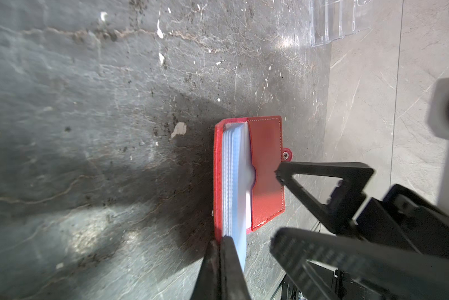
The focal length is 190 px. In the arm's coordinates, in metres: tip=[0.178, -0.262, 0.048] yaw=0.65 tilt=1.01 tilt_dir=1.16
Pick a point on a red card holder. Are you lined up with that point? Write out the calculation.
Red card holder: at (269, 152)
Going straight down, the gripper lands at: (169, 231)
Offset right in the picture ~ 0.102 m
Offset up in the picture ~ 0.040 m
Picture right, in the arm's axes = (cos(yaw), sin(yaw)) = (cos(0.65), sin(0.65)) = (0.796, 0.605)
Picture up, in the arm's axes = (-sin(yaw), cos(yaw)) = (-0.605, 0.796)
Move = offset right * picture right + offset up * picture up = 0.102 * (0.796, 0.605) + 0.040 * (-0.605, 0.796) = (0.057, 0.094) m
Goal = tip + move = (0.178, -0.262) + (0.057, 0.094) = (0.235, -0.168) m
Length of the move = sqrt(0.057**2 + 0.094**2) = 0.110 m
Lined up (within 0.02 m)? 0.110 >= 0.02, so no
